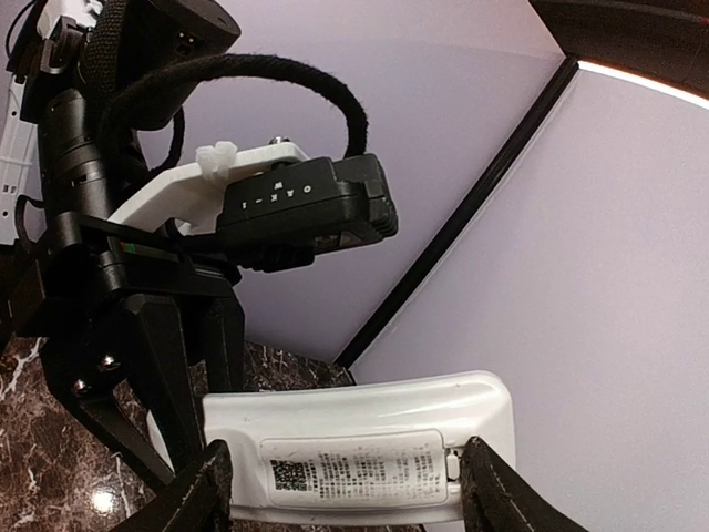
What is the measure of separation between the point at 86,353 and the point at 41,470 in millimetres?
374

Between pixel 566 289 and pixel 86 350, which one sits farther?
pixel 566 289

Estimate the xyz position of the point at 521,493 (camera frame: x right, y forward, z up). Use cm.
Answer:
(3.7, 6.3, -4.7)

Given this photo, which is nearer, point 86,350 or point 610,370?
point 86,350

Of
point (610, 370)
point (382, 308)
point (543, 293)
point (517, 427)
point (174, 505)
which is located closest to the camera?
point (174, 505)

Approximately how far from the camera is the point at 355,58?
583 millimetres

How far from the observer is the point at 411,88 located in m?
0.65

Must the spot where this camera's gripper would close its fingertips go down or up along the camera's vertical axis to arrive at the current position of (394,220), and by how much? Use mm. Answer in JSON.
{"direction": "up", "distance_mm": 67}

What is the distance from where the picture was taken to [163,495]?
0.06 meters

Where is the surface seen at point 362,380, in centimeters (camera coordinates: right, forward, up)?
(4.6, 90.7, -27.9)

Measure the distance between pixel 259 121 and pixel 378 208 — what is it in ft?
1.81

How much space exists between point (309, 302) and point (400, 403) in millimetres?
736

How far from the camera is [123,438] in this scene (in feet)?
0.36

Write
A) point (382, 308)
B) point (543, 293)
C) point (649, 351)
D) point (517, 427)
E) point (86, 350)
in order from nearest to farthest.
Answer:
1. point (86, 350)
2. point (649, 351)
3. point (517, 427)
4. point (543, 293)
5. point (382, 308)

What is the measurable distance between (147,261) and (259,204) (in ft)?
0.15

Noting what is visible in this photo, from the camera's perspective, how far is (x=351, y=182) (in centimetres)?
10.6

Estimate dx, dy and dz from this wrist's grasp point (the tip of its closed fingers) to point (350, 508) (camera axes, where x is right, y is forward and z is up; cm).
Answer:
(0.2, 0.6, -2.1)

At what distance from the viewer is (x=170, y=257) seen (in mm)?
133

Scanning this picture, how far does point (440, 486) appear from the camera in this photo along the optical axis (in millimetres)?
94

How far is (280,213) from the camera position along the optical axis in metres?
0.11

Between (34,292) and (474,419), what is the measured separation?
0.14 metres

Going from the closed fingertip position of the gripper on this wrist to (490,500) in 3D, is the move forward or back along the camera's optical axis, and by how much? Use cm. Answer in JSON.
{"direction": "back", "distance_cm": 2.5}

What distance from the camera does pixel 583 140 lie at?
652 mm

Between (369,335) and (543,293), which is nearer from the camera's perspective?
(543,293)

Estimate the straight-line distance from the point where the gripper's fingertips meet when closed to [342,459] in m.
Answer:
0.009

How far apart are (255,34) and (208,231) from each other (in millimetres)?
508

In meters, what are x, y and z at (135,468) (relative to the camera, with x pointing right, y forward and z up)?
(-0.075, 0.109, -0.072)
